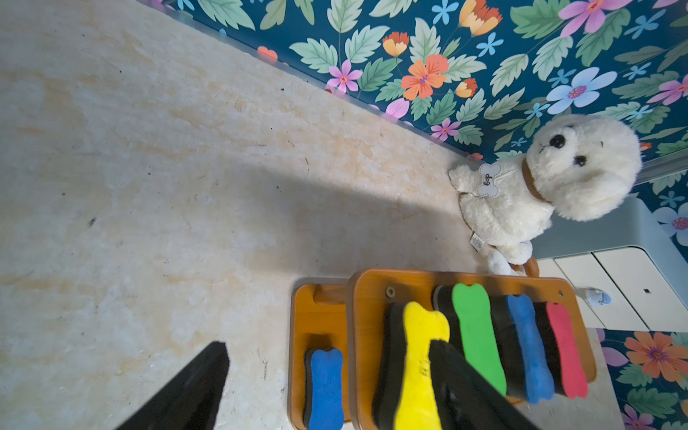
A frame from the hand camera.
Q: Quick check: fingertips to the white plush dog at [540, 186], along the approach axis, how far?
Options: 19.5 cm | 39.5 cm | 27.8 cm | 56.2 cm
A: 27.8 cm
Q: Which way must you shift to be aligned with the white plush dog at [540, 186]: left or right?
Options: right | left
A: right
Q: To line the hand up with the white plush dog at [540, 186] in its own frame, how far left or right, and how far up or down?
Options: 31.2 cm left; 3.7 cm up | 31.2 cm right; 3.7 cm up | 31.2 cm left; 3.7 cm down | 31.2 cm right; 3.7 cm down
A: 31.2 cm right; 3.7 cm down
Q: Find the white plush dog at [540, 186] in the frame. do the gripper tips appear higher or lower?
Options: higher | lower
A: lower
